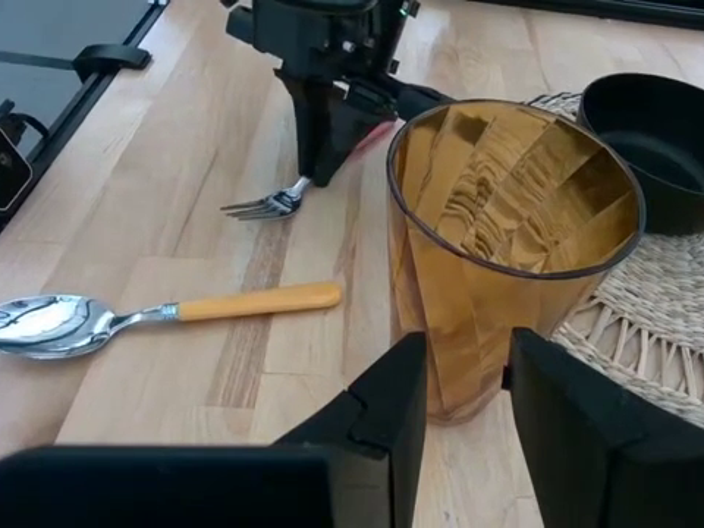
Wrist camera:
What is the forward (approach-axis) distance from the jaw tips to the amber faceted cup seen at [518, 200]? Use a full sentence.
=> The gripper's remaining advance to be level with the amber faceted cup seen at [518, 200] is 4.6 inches.
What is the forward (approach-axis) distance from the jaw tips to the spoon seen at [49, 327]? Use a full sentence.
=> The gripper's remaining advance to be level with the spoon seen at [49, 327] is 4.9 inches.
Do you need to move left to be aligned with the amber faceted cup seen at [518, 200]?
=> No.
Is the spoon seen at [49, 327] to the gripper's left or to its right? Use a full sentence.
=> With respect to the fingers, the spoon seen at [49, 327] is located on the left.
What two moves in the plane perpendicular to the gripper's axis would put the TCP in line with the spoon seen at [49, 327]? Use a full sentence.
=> The sideways and vertical offset from the gripper's axis to the spoon seen at [49, 327] is 8.1 inches to the left and 2.5 inches down.
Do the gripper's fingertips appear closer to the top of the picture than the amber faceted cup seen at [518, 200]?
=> No.
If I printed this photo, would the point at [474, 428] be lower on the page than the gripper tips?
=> Yes.
